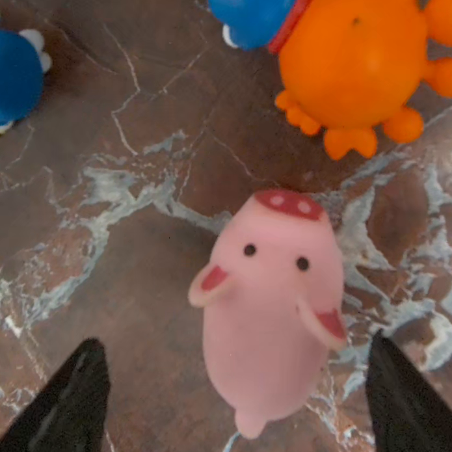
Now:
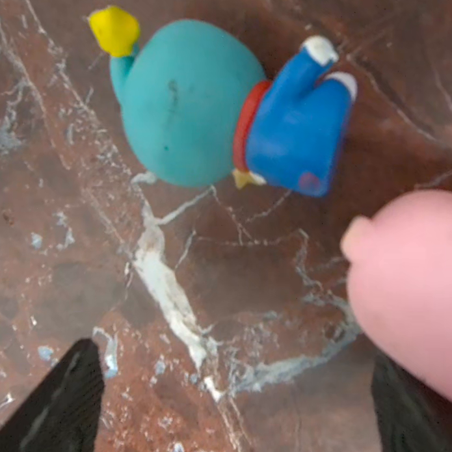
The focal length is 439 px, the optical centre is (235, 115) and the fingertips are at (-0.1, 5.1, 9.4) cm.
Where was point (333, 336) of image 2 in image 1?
[87, 253]
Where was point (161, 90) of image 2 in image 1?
out of view
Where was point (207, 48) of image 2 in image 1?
out of view
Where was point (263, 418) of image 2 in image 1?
[55, 343]
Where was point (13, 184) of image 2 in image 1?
out of view
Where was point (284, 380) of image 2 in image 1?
[63, 302]
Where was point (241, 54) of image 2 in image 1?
out of view
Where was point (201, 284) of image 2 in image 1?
out of view
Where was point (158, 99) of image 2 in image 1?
out of view
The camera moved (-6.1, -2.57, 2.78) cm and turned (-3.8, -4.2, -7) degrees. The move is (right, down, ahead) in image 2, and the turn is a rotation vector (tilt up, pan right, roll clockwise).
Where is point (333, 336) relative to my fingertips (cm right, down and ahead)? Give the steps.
Same point in image 1: (87, 253)
Lens distortion: small
Corrected for the turn = (87, 253) rotated by (3.8, 4.2, 7) degrees = (111, 203)
Shift in x = 111 - 333 = -222 px
Pixels from centre = 111 - 235 = -124 px
Depth = (focal length × move right - pixels from centre × move ahead) / shift = (439 × (-6.1) - (-124) × 2.78) / (-222) = (-2677.9 - (-344.72)) / (-222) = -2333.18 / (-222) = 10.5 cm
Right of the camera ≈ 2.3 cm
Down from the camera ≈ 5.0 cm
Offset = (right, down, depth) - fingertips = (2.3, 5.0, 10.5) - (-0.1, 5.1, 9.4) = (2.4, -0.1, 1.1) cm
Between the fingers? maybe
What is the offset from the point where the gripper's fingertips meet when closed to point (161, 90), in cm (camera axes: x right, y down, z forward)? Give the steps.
Same point in image 1: out of view, so can't triangulate
Depth ≈ 7.5 cm
Right of the camera = (x - centre x) × depth / focal length = (161 - 235) × 7.5 / 439 = -1.3 cm
Down from the camera = (y - centre y) × depth / focal length = (90 - 115) × 7.5 / 439 = -0.4 cm
Offset = (right, down, depth) - fingertips = (-1.3, -0.4, 7.5) - (-0.1, 5.1, 9.4) = (-1.2, -5.5, -1.9) cm
Between the fingers? no
